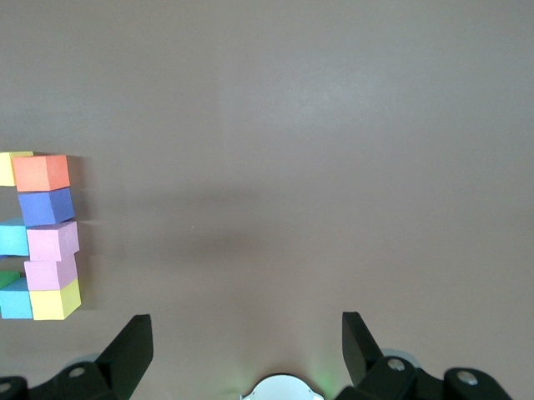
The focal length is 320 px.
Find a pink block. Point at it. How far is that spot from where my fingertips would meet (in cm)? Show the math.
Where the fingertips would meet: at (247, 318), depth ≈ 16.4 cm
Pink block: at (51, 242), depth ≈ 59.8 cm
Ahead = object depth − fingertip depth = 59.8 − 16.4 = 43.4 cm
Right of the fingertips ≈ -39.6 cm
Down from the fingertips ≈ 1.7 cm
Straight-line distance = √(ahead² + right² + down²) = √(43.4² + (-39.6)² + 1.7²) = 58.8 cm
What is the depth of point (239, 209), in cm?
64.9
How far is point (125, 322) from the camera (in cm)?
70.2
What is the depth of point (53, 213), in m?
0.59
